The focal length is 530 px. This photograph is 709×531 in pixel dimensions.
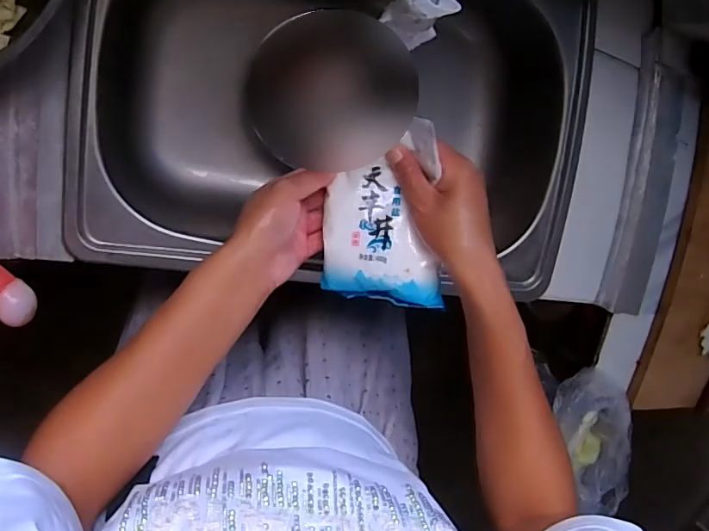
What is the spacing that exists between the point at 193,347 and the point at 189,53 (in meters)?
0.35

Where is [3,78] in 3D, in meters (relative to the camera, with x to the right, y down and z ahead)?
(-0.318, -0.184, 0.396)

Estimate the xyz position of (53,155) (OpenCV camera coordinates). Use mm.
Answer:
(-278, -109, 434)

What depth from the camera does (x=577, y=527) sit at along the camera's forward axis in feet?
1.09

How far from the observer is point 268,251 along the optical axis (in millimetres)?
391

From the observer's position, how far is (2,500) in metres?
0.21

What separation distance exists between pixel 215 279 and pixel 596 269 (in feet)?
1.59

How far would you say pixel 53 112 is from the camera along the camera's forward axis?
42.2cm

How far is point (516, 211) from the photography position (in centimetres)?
59.6

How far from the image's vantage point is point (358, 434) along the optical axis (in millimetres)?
433

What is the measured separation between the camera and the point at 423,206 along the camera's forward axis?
403 millimetres

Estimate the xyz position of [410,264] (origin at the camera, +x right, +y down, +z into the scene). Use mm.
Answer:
(45, -1, 423)

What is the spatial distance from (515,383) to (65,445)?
0.33 meters

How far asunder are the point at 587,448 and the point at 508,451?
1.345 feet

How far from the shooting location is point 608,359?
2.153 ft

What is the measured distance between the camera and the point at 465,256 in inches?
15.40

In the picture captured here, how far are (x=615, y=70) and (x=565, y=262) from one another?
0.24m
